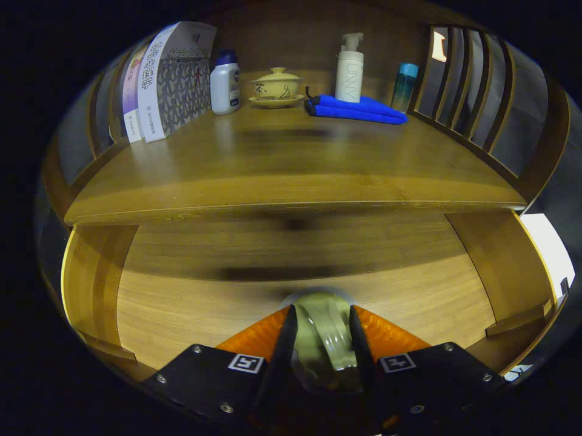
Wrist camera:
<question>From where the camera stands, is pixel [290, 223] or pixel [333, 172] closer?</question>
<answer>pixel [333, 172]</answer>
<question>From where the camera stands, is pixel [257, 296] or pixel [428, 251] closer?</question>
<answer>pixel [257, 296]</answer>
<question>From where the camera stands, is pixel [265, 249] or pixel [400, 297] closer?</question>
<answer>pixel [400, 297]</answer>
<question>Compute the norm of the vector from pixel [265, 249] to pixel [290, 223]. Measure in m.</question>
<answer>0.05 meters</answer>
